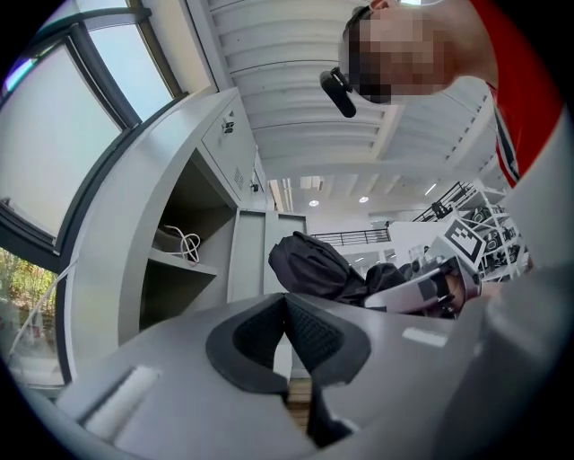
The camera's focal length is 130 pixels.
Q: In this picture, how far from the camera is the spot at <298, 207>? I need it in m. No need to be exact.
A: Approximately 6.00 m.
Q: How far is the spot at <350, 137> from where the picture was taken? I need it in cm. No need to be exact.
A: It's roughly 151 cm from the lens.
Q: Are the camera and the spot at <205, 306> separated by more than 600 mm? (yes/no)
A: no
